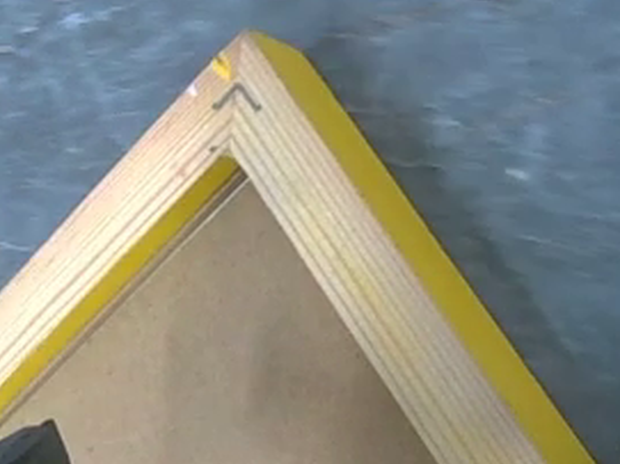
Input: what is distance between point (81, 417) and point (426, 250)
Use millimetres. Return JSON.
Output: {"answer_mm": 87}
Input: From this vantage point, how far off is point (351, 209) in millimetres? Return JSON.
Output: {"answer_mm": 165}
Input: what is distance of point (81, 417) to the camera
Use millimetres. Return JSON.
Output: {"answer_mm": 208}
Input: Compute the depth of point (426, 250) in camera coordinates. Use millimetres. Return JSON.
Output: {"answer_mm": 169}
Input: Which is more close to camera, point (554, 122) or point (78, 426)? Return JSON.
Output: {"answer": "point (554, 122)"}
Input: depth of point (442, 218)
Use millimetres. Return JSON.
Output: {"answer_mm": 176}
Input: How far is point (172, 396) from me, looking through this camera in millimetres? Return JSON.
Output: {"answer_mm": 197}
